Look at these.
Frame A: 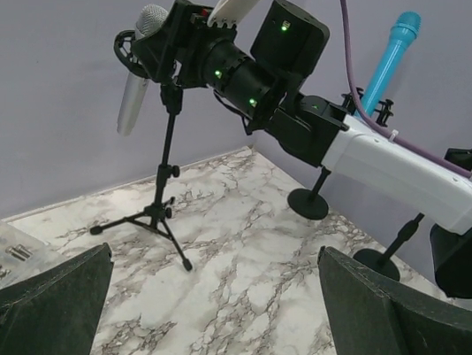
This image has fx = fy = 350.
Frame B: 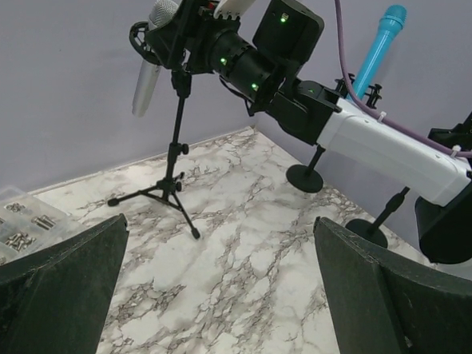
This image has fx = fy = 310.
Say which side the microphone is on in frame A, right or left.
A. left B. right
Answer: A. left
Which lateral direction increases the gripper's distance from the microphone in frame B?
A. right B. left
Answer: A. right
